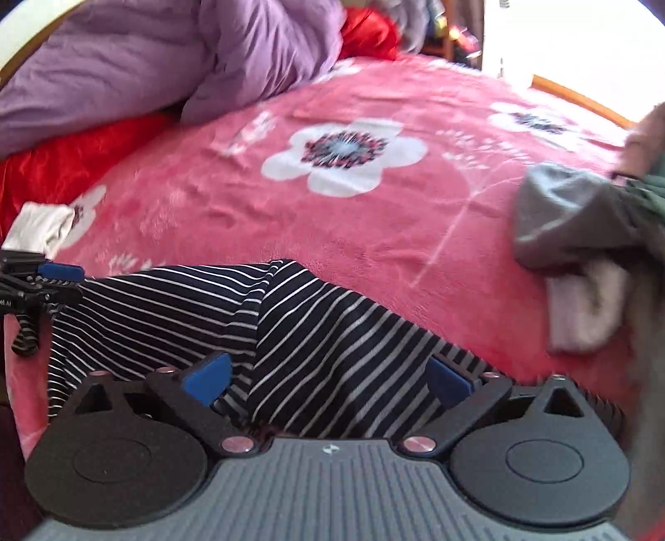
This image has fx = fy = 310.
Question: How far off is the purple duvet at (166, 71) from the surface at (412, 124)? Use metres.
Answer: Roughly 0.525 metres.

Question: what depth is the purple duvet at (166, 71) at
Use metres.
Answer: Roughly 0.487 metres.

Question: Which has the larger distance to the camera, the surface at (516, 319) or the pink floral blanket at (374, 217)?
Answer: The pink floral blanket at (374, 217).

Question: What is the depth value of the surface at (490, 251)? Use metres.
Answer: Roughly 0.274 metres.

Question: Who's farther from the camera here, the surface at (171, 200) or the surface at (193, 514)?
Answer: The surface at (171, 200).

Question: Compute the depth of the surface at (412, 124) in camera coordinates. Use metres.
Answer: Roughly 0.454 metres.

Question: What is the depth value of the surface at (255, 135)? Use metres.
Answer: Roughly 0.489 metres.

Question: Estimate the true distance between the pink floral blanket at (374, 217) and the surface at (255, 135). Use metres.
Answer: Roughly 0.305 metres.

